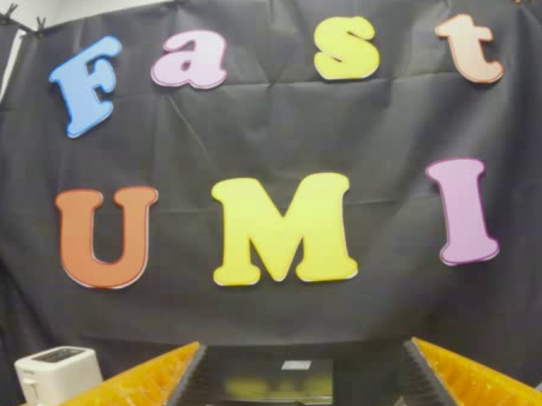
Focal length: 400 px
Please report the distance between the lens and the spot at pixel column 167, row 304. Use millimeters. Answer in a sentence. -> The spot at pixel column 167, row 304 is at a depth of 943 mm.
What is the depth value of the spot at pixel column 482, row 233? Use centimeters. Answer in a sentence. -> Looking through the camera, the spot at pixel column 482, row 233 is about 88.3 cm away.
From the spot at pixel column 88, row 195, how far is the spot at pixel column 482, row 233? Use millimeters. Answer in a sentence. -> The vector from the spot at pixel column 88, row 195 to the spot at pixel column 482, row 233 has a length of 1059 mm.
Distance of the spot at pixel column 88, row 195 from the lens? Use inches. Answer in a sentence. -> The z-distance from the camera to the spot at pixel column 88, row 195 is 38.8 in.
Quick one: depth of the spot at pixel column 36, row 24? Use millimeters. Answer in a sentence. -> Looking through the camera, the spot at pixel column 36, row 24 is about 1104 mm away.
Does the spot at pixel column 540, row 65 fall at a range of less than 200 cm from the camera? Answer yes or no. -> yes
